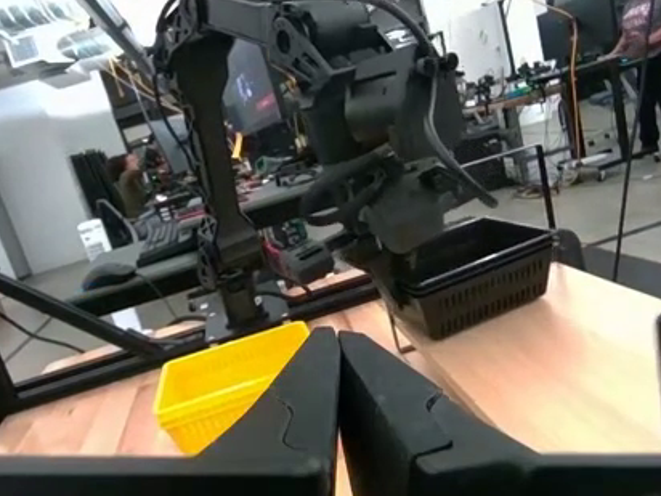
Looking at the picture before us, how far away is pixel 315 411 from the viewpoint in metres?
0.068

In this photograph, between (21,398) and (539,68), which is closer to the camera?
(21,398)

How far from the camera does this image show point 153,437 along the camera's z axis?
531 mm

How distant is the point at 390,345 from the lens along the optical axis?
60.8 cm

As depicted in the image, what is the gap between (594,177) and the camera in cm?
408.9

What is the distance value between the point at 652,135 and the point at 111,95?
4.448 metres

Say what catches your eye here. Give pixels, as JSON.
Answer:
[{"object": "black mesh basket", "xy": [475, 273]}]

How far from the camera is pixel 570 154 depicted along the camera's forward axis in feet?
13.713

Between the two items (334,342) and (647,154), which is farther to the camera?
(647,154)

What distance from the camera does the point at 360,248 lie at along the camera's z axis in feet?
1.530

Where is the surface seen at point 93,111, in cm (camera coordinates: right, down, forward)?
(-213.4, -122.9, 453.0)

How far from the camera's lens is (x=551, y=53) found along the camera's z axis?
4049 mm

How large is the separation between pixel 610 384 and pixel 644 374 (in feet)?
0.093

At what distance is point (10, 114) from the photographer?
4.388 metres

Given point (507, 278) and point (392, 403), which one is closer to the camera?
point (392, 403)

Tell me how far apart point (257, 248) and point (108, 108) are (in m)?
4.476

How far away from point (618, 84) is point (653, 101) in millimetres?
448

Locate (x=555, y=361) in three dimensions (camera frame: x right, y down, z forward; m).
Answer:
(0.191, 0.097, 0.454)
